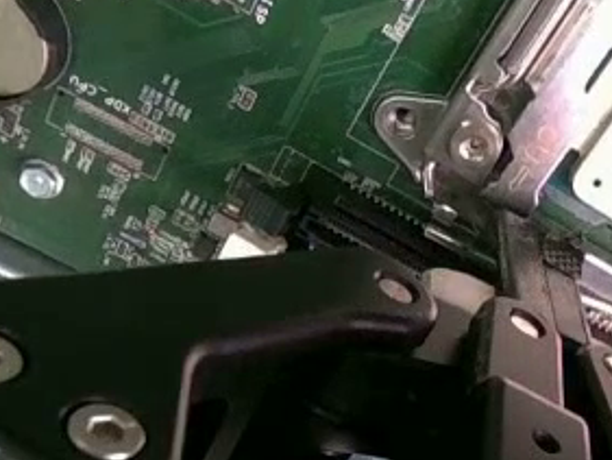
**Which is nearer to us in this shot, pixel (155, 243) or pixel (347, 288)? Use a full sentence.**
Pixel (155, 243) and pixel (347, 288) differ in depth, and the closer of them is pixel (347, 288).

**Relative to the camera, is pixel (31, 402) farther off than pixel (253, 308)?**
No

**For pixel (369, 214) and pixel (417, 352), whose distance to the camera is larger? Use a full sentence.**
Between pixel (369, 214) and pixel (417, 352), the one lying at greater depth is pixel (369, 214).

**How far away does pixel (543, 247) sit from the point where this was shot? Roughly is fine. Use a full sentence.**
In camera coordinates, pixel (543, 247) has a depth of 15 centimetres.

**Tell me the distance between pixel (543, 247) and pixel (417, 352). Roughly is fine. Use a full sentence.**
In the real scene, pixel (543, 247) and pixel (417, 352) are separated by 5 centimetres, point to point.

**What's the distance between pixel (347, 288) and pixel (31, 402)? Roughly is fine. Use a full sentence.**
A string stretched from pixel (347, 288) to pixel (31, 402) would measure 4 centimetres.

